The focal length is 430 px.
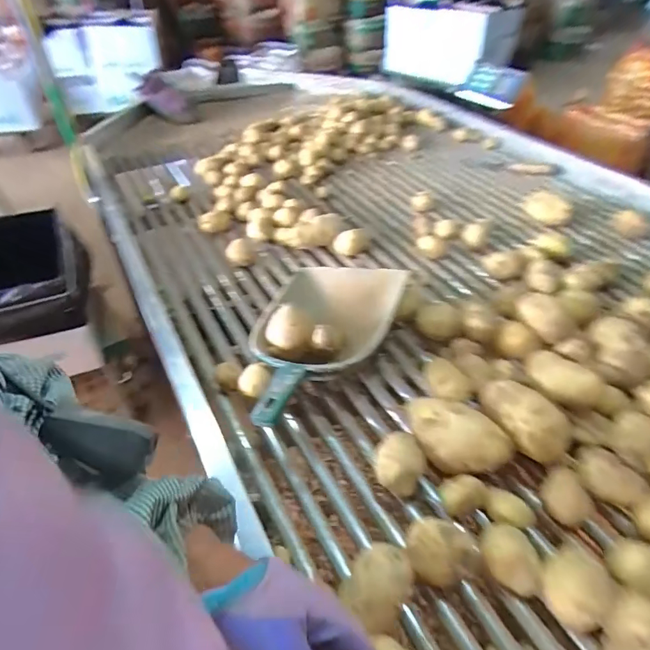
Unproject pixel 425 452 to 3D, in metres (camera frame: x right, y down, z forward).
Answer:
(0.110, 0.139, 0.476)

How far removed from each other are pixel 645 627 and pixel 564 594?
0.058 meters

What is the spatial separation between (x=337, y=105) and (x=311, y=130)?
140 millimetres

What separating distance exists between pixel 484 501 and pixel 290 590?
254 millimetres

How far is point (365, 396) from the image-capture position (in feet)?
1.948

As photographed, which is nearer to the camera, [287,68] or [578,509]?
[578,509]

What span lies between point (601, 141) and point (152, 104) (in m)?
1.551

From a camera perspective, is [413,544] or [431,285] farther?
[431,285]

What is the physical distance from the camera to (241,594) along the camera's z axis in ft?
0.838

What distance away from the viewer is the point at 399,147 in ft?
3.806

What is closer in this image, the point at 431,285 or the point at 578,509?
the point at 578,509

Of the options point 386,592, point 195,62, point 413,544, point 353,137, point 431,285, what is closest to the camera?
point 386,592

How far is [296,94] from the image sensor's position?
1502mm

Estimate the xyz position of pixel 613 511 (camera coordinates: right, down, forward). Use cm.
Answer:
(30.2, 19.5, 45.5)

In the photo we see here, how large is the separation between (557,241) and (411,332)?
353 mm

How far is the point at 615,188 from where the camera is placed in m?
0.890

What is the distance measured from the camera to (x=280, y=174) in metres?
1.062

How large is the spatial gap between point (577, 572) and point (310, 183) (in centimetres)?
90.6

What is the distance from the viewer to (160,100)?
55.39 inches

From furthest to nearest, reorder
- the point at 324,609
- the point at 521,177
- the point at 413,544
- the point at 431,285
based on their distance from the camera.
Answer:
the point at 521,177, the point at 431,285, the point at 413,544, the point at 324,609

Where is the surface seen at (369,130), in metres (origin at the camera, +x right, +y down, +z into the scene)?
(0.120, -0.522, 1.157)

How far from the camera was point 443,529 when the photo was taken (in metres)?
0.409

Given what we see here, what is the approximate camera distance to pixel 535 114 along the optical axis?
1.851 m
